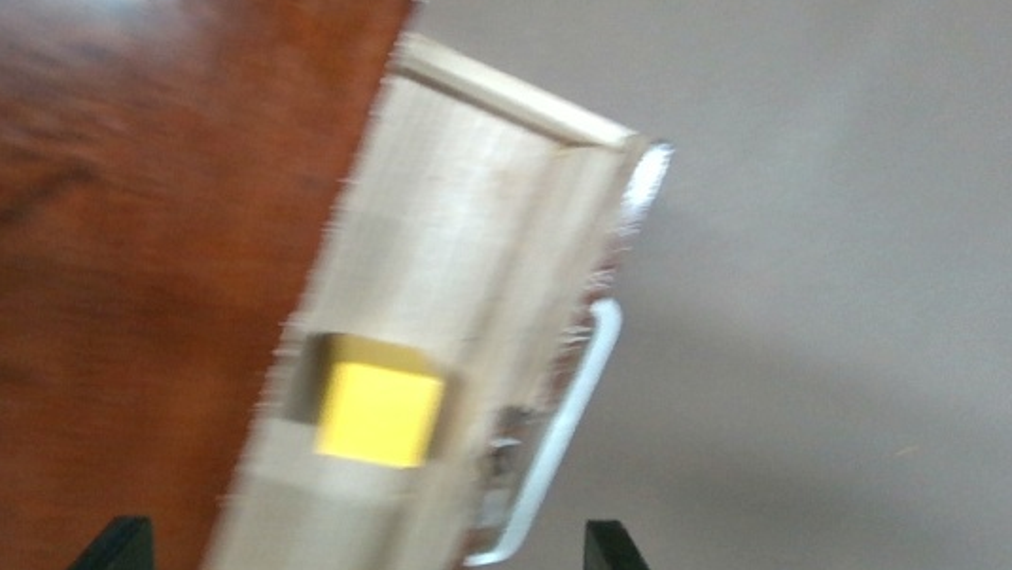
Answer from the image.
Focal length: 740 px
If the arms must not cross, with one working from the image's left and the other from its right, which object goes to the left arm, the yellow block at pixel [381, 400] or the handle at pixel [541, 472]?
=> The yellow block
If the yellow block at pixel [381, 400] drifted to the left in the image, would it gain clearance from the handle at pixel [541, 472]?
=> Yes
